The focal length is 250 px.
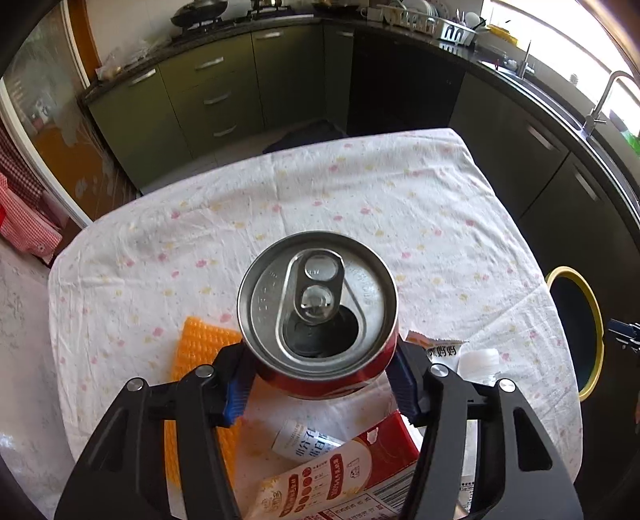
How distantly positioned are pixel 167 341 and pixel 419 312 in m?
0.217

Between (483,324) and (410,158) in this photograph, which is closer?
(483,324)

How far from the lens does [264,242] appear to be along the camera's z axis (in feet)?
0.724

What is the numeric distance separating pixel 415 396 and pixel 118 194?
1399 millimetres

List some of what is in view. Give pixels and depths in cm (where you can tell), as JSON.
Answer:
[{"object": "torn snack wrapper", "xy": [438, 348], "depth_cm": 14.7}, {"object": "small white tube", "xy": [308, 442], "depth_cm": 12.6}, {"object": "table", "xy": [360, 199], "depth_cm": 24.4}, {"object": "red soda can", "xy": [317, 315], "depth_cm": 8.0}, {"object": "clear water bottle", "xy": [478, 360]}]

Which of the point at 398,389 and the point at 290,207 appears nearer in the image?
the point at 398,389

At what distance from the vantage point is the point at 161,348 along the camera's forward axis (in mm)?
173

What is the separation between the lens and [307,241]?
3.74 inches

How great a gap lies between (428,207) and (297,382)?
0.766 feet

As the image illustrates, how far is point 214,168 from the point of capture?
1345 mm

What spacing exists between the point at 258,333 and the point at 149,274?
19.4 cm

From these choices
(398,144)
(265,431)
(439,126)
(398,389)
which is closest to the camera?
(398,389)

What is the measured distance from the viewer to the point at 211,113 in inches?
40.80

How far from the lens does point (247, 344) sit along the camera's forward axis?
0.248 ft

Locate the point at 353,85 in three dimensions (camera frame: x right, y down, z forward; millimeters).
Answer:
(181, -899, 993)

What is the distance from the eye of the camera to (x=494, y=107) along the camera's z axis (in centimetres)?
47.5

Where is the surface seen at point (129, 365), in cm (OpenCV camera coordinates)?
(-17.4, 9.4, 16.3)

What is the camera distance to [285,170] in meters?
0.233
